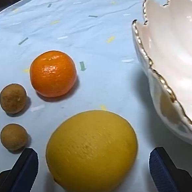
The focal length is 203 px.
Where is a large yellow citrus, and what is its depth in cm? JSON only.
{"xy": [91, 152], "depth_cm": 10.3}
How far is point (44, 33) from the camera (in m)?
0.268
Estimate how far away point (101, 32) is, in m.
0.264
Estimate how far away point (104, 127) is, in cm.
11.2
